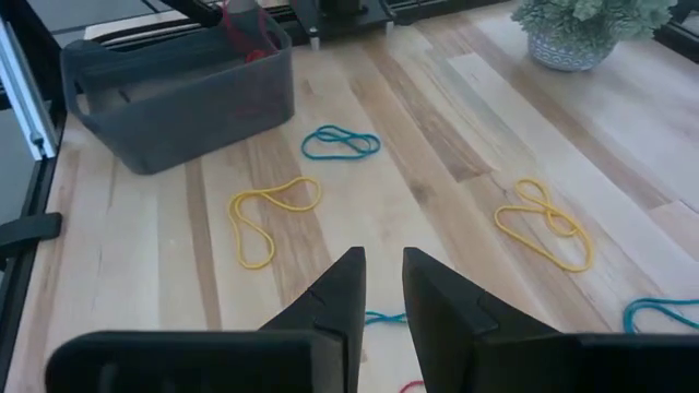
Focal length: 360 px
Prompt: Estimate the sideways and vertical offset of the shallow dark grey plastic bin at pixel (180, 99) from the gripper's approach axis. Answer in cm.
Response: Left 15.6 centimeters, then up 2.8 centimeters

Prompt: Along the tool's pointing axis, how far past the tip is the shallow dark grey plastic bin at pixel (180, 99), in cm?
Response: 21.6 centimeters

